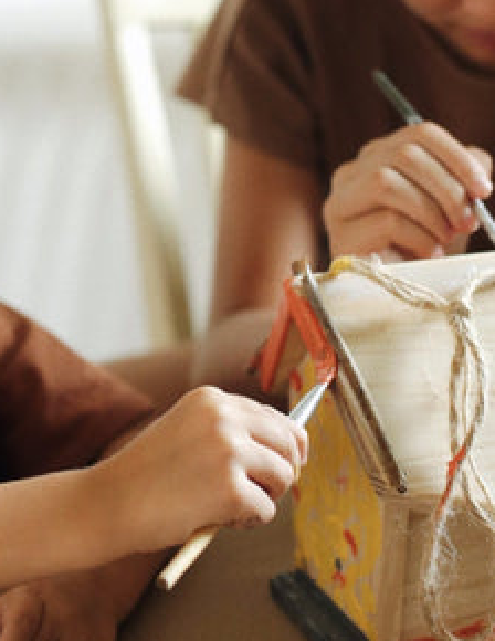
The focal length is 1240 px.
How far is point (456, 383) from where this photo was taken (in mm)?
628

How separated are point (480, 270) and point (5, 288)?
3.22 feet

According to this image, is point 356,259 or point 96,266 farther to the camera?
point 96,266

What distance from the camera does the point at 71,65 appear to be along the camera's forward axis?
5.05ft

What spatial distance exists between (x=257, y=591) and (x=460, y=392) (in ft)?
0.71

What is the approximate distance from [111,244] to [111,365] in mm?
542

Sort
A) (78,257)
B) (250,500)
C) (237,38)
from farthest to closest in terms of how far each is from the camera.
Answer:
(78,257) → (237,38) → (250,500)

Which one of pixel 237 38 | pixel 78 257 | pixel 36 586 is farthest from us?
pixel 78 257

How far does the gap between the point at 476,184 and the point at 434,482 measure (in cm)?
22

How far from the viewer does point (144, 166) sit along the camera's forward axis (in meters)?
1.40

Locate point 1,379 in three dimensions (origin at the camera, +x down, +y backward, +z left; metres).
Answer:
(0.04, -0.92, 0.18)

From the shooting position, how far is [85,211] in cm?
161

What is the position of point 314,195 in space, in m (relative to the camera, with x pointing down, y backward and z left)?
(-0.11, -1.11, -0.06)

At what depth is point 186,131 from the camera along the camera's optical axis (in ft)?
5.61

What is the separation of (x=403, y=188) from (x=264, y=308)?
0.28 m

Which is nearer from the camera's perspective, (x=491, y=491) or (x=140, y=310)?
(x=491, y=491)

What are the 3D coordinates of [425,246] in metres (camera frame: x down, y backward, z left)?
(-0.05, -0.78, -0.11)

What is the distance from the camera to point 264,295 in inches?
40.7

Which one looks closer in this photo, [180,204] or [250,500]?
[250,500]

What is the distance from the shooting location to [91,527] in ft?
1.93

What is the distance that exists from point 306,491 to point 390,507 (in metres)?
0.11

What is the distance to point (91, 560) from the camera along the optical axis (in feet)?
1.94

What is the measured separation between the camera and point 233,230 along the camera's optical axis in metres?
1.07
